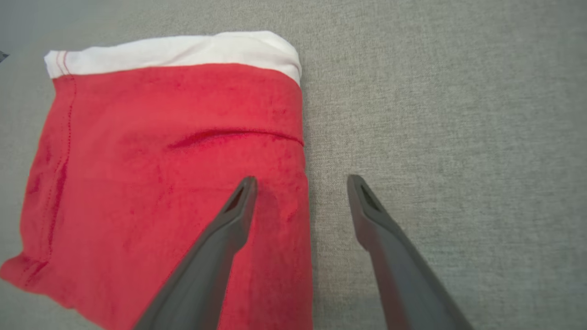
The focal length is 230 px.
* **the spot at pixel (114, 223) or the spot at pixel (523, 290) nearer camera:** the spot at pixel (523, 290)
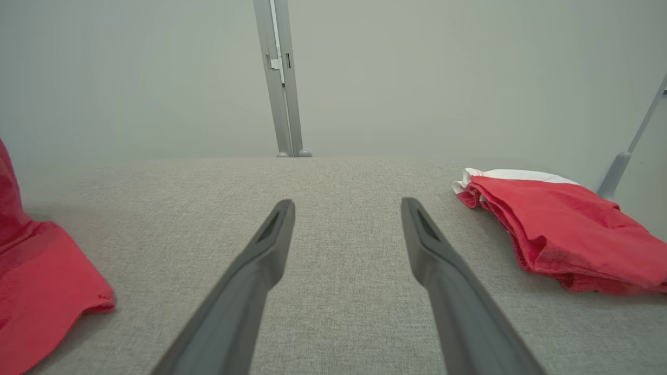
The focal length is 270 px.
* **the spot at pixel (385, 298) or the spot at pixel (232, 138) nearer camera:** the spot at pixel (385, 298)
